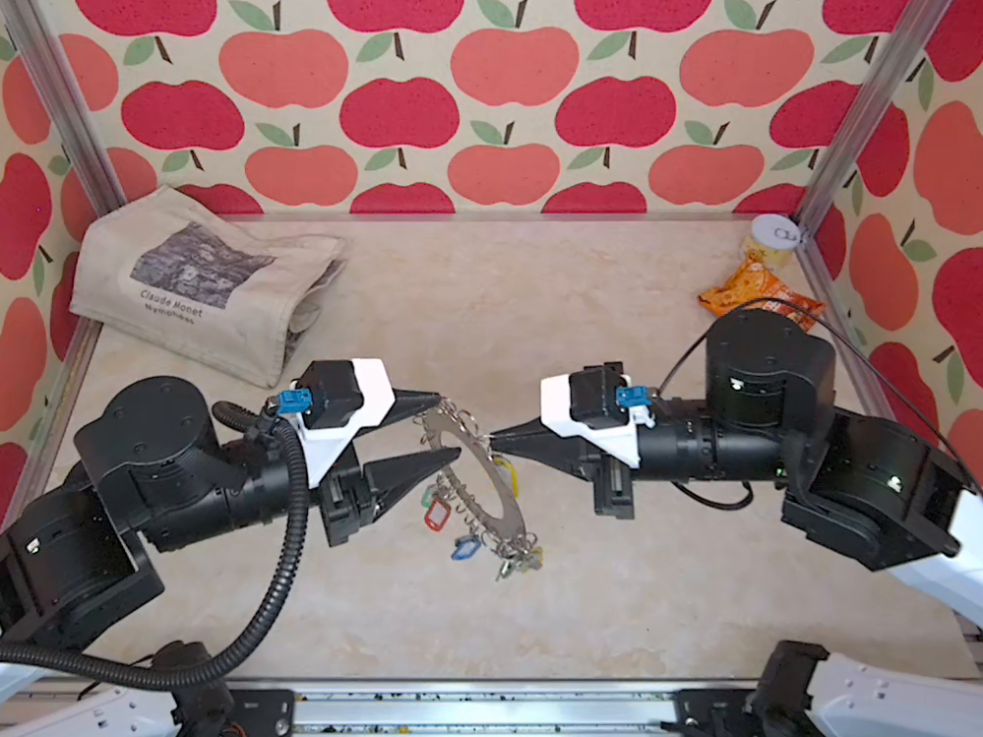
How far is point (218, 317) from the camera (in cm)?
102.2
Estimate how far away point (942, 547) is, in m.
0.409
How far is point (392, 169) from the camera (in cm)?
120.6
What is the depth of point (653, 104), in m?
1.116
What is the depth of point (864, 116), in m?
1.085
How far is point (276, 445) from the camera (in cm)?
46.6
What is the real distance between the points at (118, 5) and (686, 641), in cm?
108.6
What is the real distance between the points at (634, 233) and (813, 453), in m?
0.799
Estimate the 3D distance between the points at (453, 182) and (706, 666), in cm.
78.9
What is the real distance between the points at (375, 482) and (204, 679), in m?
0.367
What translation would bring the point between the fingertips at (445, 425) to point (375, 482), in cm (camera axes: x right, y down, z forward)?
-4.6, 2.4, -6.3
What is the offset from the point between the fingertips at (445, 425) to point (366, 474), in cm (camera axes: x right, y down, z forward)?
-5.1, 1.9, -6.2
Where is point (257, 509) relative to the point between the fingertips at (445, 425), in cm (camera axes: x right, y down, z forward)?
-12.0, 4.1, -6.1
